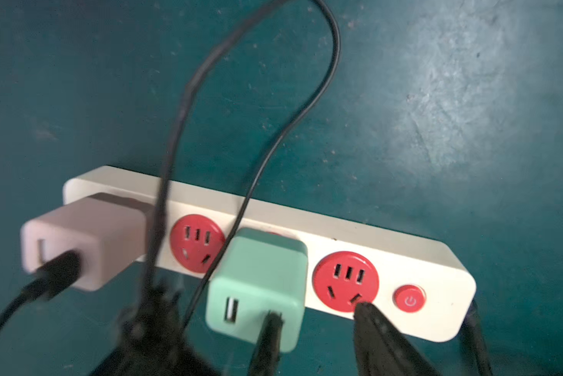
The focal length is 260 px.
- the small red button L-R distance from jaws: 7.6 cm right
- the pale green plug distance (gripper tips): 1.6 cm
- gripper advance needed to reach the small red button: 3.4 cm
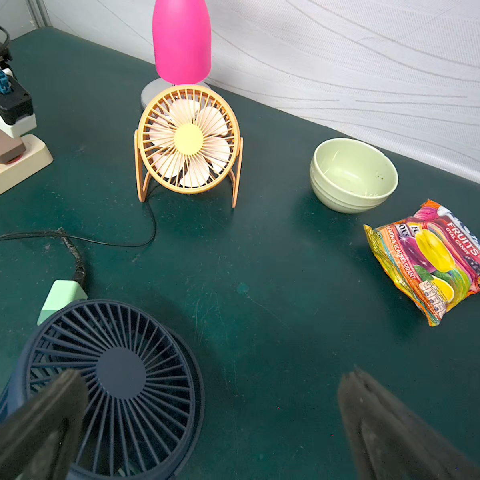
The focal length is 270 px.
- the orange desk fan L-R distance from jaws: 2.6 cm left
- gripper advance needed to reach the orange desk fan: 30.6 cm
